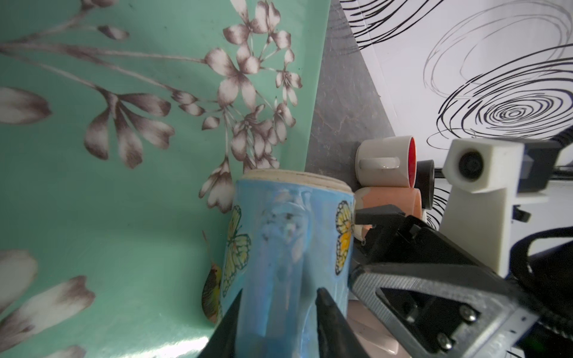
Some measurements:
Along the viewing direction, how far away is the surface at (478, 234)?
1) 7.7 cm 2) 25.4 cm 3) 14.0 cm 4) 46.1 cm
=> 3
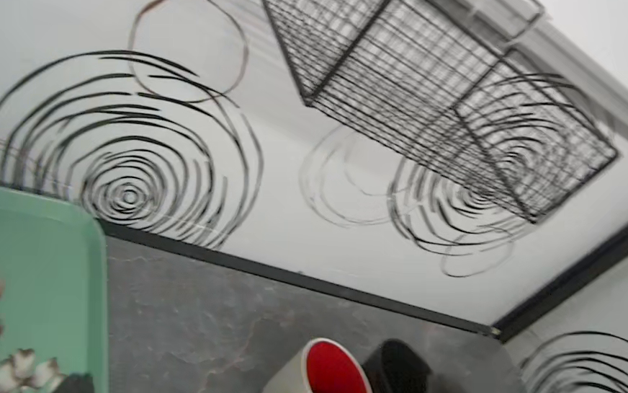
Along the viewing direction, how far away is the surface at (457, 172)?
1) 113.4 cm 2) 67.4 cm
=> 2
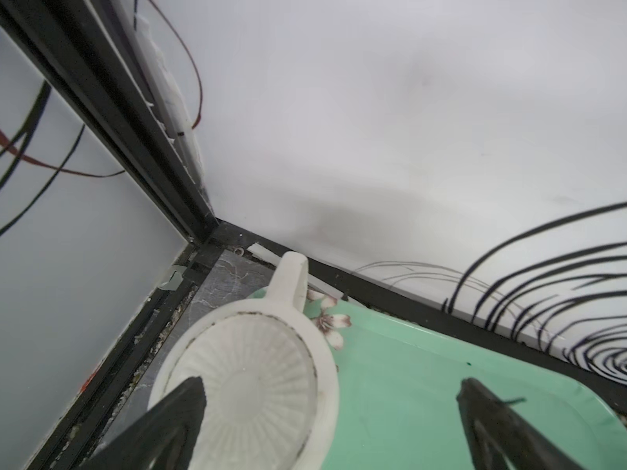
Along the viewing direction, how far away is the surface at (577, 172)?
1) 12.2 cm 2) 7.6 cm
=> 1
